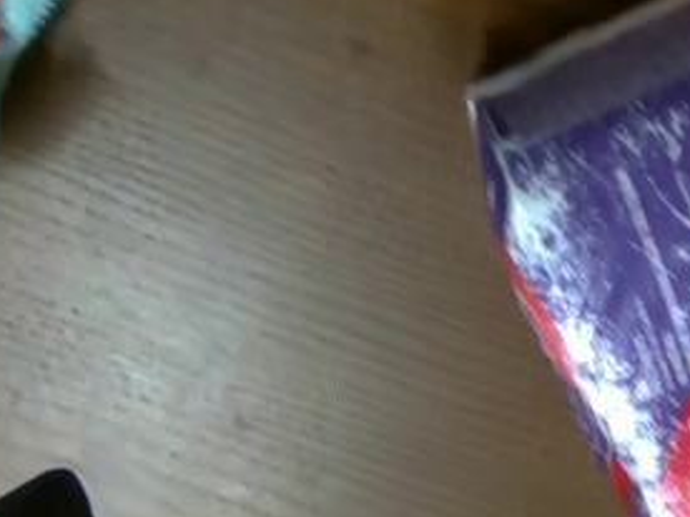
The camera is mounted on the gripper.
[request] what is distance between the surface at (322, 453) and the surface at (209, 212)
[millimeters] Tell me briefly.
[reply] approx 77 mm
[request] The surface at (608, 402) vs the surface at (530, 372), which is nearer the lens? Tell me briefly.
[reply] The surface at (608, 402) is in front.
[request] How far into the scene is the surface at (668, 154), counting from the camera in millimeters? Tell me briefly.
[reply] 151 mm or so.
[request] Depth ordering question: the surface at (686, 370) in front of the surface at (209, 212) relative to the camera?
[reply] Yes.
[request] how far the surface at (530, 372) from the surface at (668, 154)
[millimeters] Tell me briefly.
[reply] I get 94 mm.
